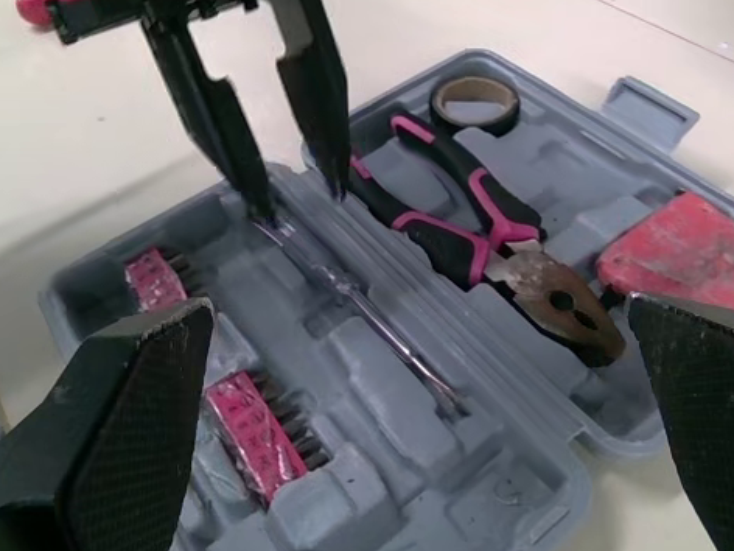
The red tape measure at <692, 252> lies at roughly 9 inches from the camera.
The tape roll at <473, 120> lies at roughly 12 inches from the camera.
The spot at pixel <559, 126> lies at roughly 11 inches from the camera.
